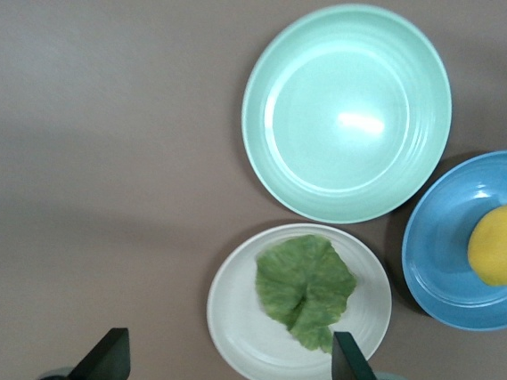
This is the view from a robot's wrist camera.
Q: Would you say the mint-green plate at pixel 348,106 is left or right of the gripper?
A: That's right.
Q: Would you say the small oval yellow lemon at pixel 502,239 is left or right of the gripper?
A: That's right.
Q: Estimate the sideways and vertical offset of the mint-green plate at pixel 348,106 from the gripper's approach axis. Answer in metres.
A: The gripper should go 0.103 metres right and 0.155 metres up.
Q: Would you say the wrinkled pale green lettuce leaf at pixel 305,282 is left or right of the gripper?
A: That's right.
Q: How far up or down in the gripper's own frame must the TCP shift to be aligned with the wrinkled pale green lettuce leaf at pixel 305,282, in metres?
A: The gripper should go 0.025 metres down.
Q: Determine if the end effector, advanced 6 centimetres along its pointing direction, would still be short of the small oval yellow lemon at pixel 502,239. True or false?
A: True
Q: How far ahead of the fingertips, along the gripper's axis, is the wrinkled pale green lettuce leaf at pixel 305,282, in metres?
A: 0.201 metres in the pointing direction.
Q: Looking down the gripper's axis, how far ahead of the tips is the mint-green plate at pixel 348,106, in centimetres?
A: Looks like 18.5 centimetres.
